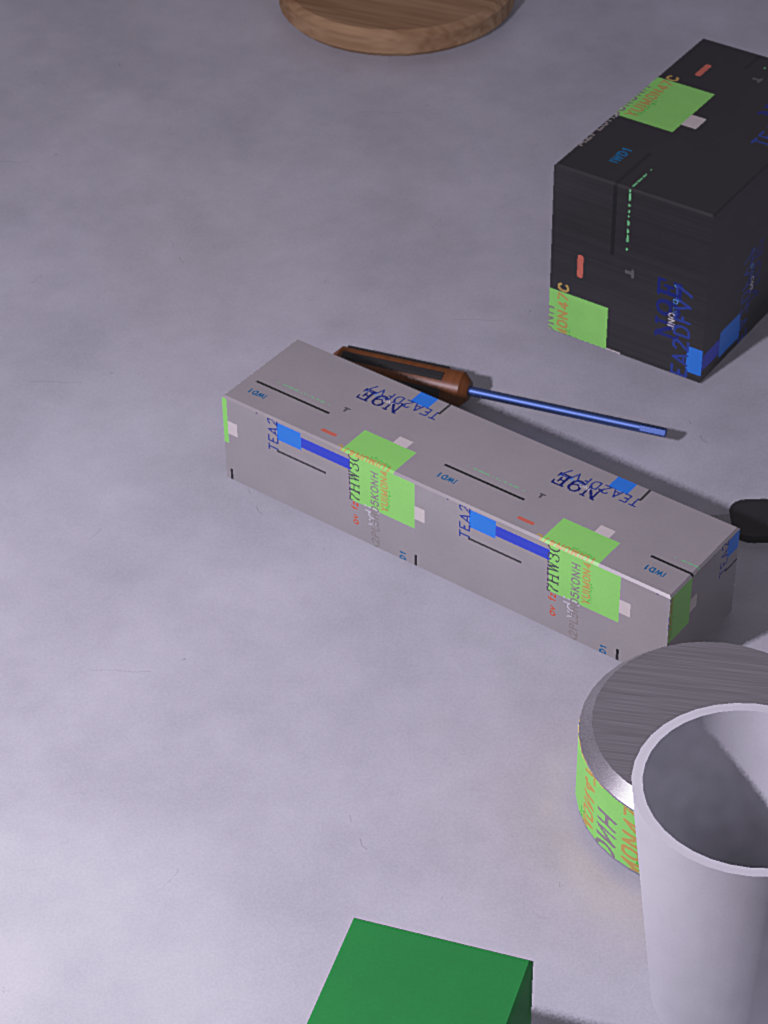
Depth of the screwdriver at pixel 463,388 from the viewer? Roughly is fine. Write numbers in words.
ninety-four centimetres
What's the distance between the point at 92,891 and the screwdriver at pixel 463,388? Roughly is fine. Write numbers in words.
twenty-seven centimetres
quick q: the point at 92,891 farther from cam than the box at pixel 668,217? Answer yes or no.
no
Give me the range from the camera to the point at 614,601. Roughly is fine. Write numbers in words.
eighty-two centimetres
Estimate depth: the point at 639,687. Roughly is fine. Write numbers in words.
seventy-eight centimetres
